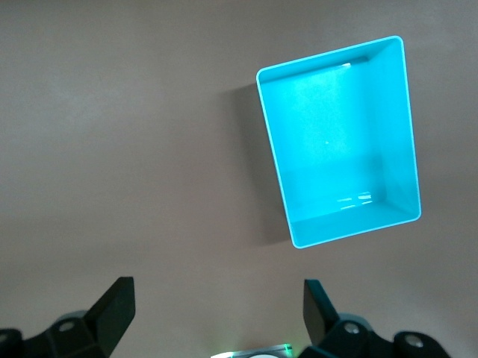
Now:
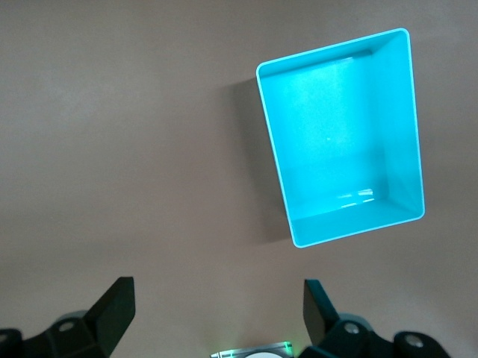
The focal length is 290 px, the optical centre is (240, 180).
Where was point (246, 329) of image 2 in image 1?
[247, 330]
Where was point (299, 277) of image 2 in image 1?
[299, 277]
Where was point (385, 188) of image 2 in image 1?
[382, 190]
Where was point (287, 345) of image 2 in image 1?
[287, 348]
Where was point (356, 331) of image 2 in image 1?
on the gripper
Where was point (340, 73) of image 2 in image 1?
[338, 79]
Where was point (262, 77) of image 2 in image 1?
[262, 82]
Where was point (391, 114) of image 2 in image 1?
[388, 118]
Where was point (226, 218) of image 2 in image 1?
[227, 220]
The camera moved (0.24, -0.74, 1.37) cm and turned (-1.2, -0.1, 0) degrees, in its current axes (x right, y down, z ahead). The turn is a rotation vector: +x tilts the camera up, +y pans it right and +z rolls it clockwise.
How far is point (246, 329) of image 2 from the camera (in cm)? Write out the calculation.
Same point in image 1: (247, 330)
Lens distortion: small
Without the rotation = (247, 330) rotated by (1.2, 0.1, 0) degrees = (247, 322)
Parallax in y = 322 - 329 = -7 px, too small to triangulate
Estimated depth: about 67.2 cm
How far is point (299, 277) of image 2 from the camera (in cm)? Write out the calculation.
Same point in image 1: (299, 277)
Lens distortion: small
Without the rotation = (299, 277) rotated by (1.2, 0.1, 0) degrees = (299, 270)
Parallax in y = 270 - 277 = -7 px, too small to triangulate
Estimated depth: about 64.5 cm
